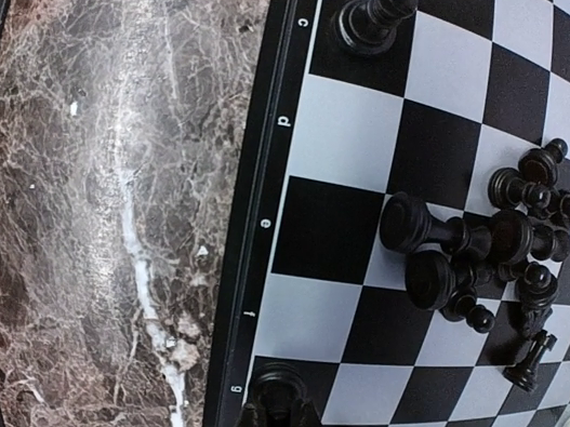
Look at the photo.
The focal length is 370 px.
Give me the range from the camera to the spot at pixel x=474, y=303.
about 4.6in
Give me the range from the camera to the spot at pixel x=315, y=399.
about 5.1in
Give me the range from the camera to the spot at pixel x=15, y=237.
about 4.8in
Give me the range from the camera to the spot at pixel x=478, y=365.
about 5.4in
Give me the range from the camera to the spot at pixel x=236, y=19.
about 4.6in
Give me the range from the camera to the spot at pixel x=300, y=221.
about 4.5in
